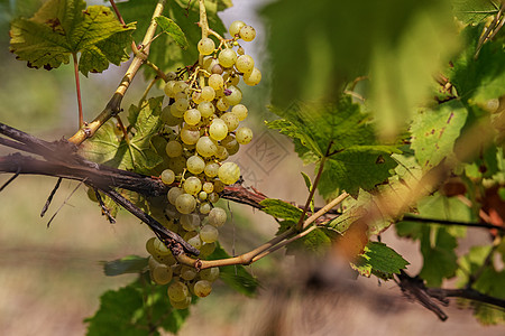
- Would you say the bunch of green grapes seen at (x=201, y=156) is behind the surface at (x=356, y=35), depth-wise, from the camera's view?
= yes
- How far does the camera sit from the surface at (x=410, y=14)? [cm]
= 28.3
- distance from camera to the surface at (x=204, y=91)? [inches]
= 17.2
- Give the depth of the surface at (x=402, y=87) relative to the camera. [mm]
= 287
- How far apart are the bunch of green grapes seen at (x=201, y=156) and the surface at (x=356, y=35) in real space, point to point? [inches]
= 7.8
